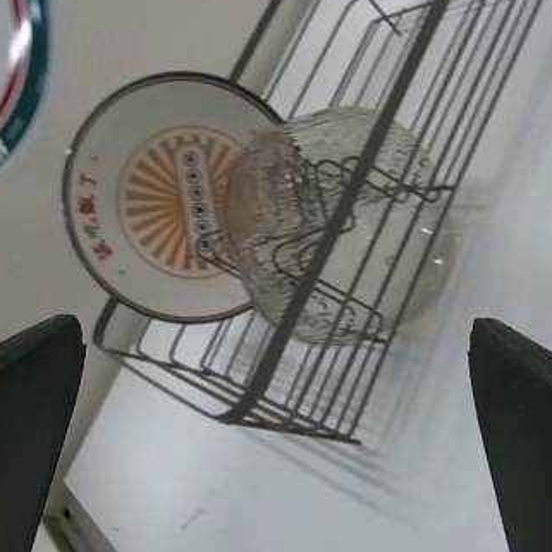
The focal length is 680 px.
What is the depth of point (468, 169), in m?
0.47
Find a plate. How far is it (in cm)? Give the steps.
Position in the image: (155, 152)
Edges: (144, 312), (183, 73)
Span in the image = √((183 − 144)² + (312 − 73)²) = 242 px
Actual span ≈ 18.8 cm
Depth = focal length × actual span / span in the image = 680 × 18.8 / 242 = 52.8 cm
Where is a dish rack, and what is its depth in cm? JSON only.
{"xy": [418, 45], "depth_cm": 38.6}
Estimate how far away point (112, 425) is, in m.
0.69
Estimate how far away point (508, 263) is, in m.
0.40
